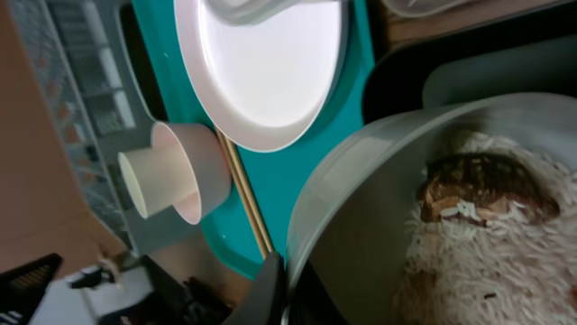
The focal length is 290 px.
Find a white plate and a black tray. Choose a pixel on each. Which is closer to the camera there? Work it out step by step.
White plate: pixel (263, 66), depth: about 22.9 cm
Black tray: pixel (516, 48), depth: about 11.9 cm
Comparison: 11.9 < 22.9
Closer to the camera: black tray
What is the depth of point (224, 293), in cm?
46.6
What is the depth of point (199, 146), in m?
0.295
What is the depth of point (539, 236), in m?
0.092
